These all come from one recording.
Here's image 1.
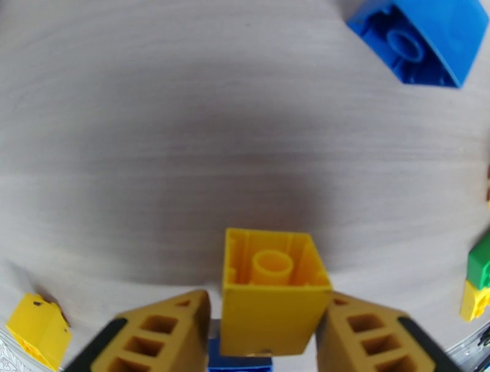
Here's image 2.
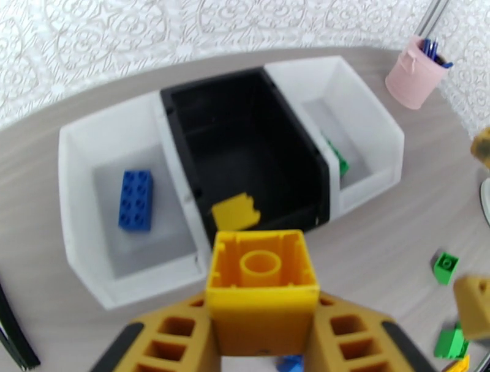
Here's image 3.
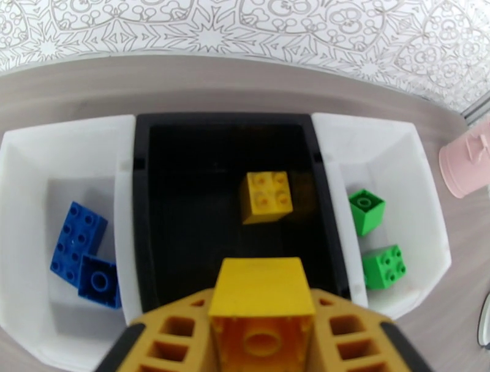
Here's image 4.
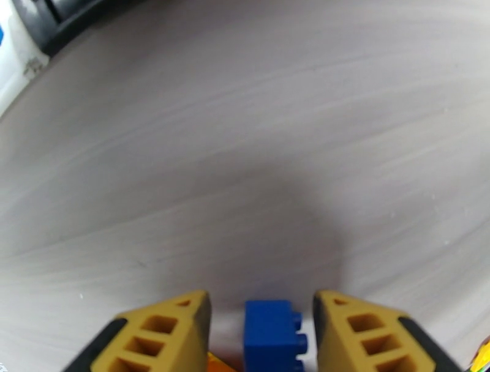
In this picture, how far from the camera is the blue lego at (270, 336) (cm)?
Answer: 7.6
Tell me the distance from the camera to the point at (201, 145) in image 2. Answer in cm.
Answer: 30.3
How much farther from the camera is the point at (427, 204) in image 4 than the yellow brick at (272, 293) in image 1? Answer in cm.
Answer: 3.5
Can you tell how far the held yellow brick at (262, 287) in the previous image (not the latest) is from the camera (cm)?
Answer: 7.2
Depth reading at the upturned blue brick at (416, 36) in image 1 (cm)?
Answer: 5.0
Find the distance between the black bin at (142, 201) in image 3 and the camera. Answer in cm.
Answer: 12.7
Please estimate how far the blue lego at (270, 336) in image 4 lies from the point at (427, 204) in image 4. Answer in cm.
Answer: 9.0
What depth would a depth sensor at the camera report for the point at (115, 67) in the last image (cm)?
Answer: 9.4
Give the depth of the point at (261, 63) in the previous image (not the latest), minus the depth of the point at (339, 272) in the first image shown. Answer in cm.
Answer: 18.7
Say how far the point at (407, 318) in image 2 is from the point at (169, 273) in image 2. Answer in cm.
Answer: 28.4
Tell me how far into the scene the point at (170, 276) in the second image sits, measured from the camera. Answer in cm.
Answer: 20.1
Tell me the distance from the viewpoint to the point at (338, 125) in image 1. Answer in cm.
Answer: 8.4
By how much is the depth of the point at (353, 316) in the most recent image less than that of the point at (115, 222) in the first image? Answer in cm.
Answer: 2.4
